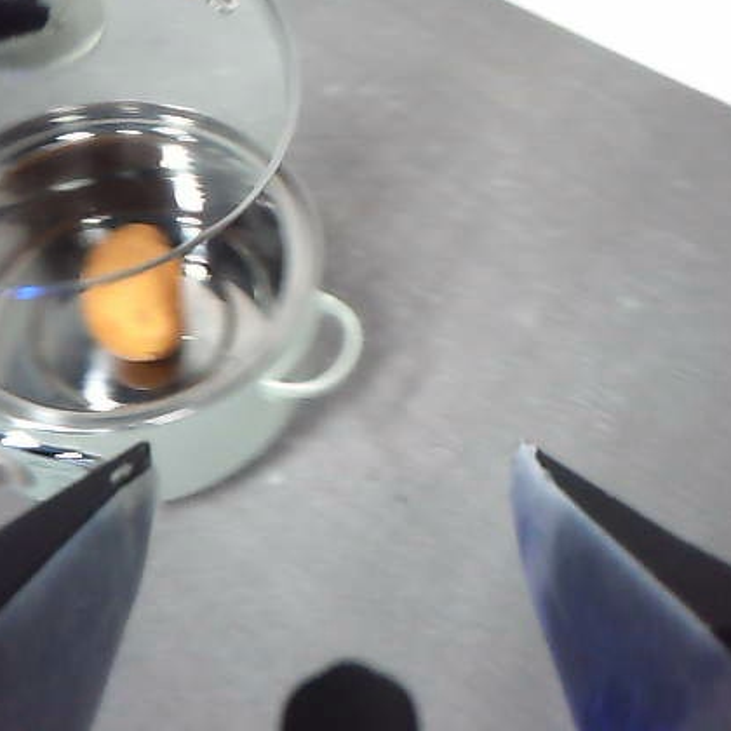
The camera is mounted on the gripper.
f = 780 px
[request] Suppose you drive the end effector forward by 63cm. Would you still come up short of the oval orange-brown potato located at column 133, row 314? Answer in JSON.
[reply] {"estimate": false}
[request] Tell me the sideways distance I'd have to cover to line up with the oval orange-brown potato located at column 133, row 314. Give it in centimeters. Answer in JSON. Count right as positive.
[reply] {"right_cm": -12.4}
